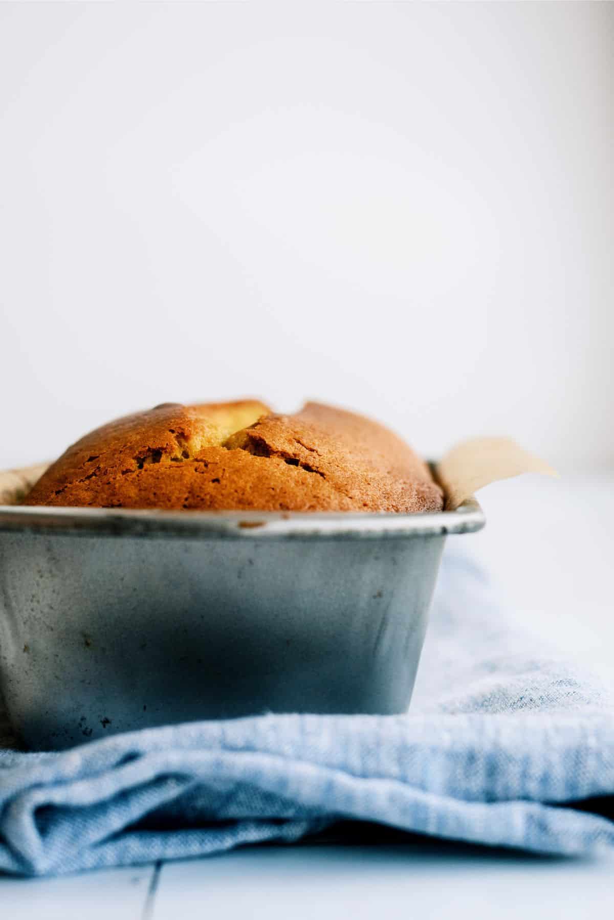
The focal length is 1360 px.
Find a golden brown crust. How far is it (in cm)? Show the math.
Pixel: (241, 463)
Opposite edges: (57, 463), (425, 466)
Span in the image = √((425 - 57)² + (466 - 463)²) = 368 px
Physical span ≈ 9.5 cm
Depth = focal length × physical span / span in the image = 1360 × 9.5 / 368 = 35.1 cm
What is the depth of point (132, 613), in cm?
31.0
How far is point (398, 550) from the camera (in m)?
0.314
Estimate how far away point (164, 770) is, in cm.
27.5
